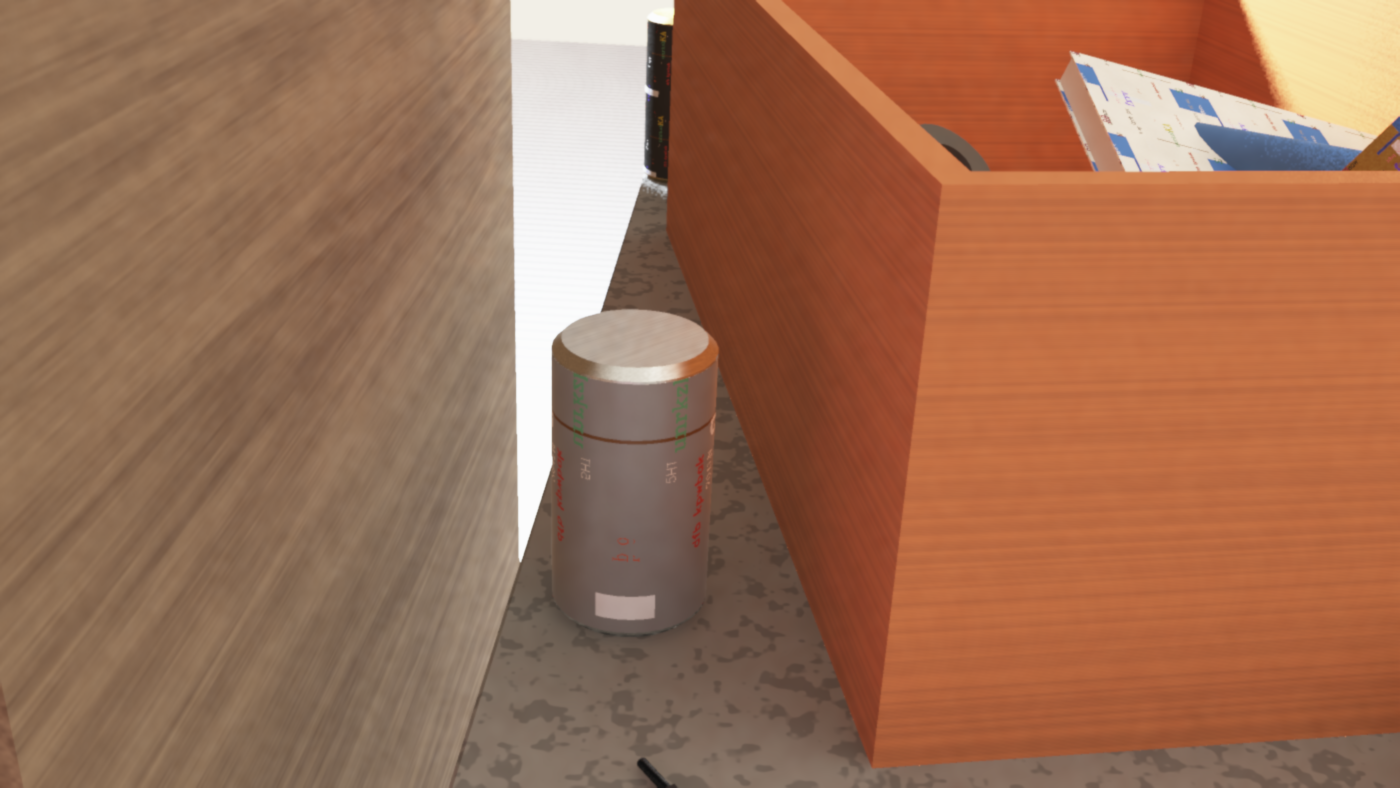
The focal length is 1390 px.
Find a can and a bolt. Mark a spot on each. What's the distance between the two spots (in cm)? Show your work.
Can: at (631, 469), depth ≈ 53.6 cm
Bolt: at (653, 774), depth ≈ 49.3 cm
Offset across the image ≈ 10.6 cm
Depth offset = 53.6 − 49.3 = 4.3 cm
Straight-line distance = √(offset across the image² + depth offset²) = √(10.6² + 4.3²) = 11.4 cm
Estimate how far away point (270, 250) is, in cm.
65.2
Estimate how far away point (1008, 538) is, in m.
0.472
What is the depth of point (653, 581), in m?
0.560
